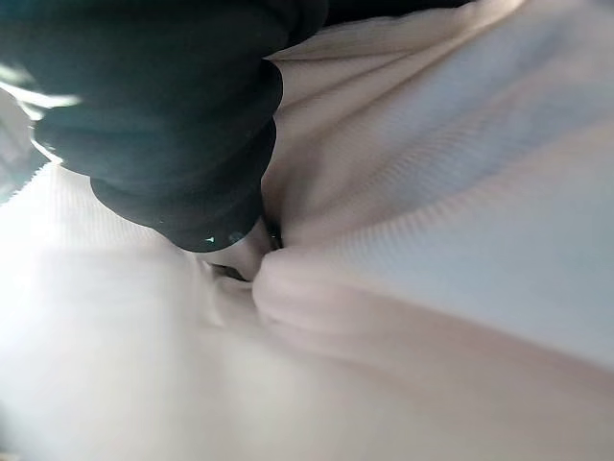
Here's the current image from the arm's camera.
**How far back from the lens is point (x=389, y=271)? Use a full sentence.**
In this image, the depth of point (x=389, y=271) is roughly 2.6 inches.

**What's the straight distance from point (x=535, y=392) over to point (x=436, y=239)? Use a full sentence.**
Point (x=535, y=392) and point (x=436, y=239) are 1.6 inches apart.

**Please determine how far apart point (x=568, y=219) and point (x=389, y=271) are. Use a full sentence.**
A straight line from point (x=568, y=219) to point (x=389, y=271) would be 1.5 inches long.

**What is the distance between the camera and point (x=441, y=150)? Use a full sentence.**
Point (x=441, y=150) lies at roughly 2.6 inches from the camera.

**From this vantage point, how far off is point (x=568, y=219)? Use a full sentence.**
Looking through the camera, point (x=568, y=219) is about 2.4 inches away.

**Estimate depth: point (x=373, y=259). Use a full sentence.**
From the viewpoint of this photo, point (x=373, y=259) is 2.6 inches away.

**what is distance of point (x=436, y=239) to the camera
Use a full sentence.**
In camera coordinates, point (x=436, y=239) has a depth of 2.5 inches.

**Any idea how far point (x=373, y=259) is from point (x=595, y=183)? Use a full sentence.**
The direct distance between point (x=373, y=259) and point (x=595, y=183) works out to 1.8 inches.

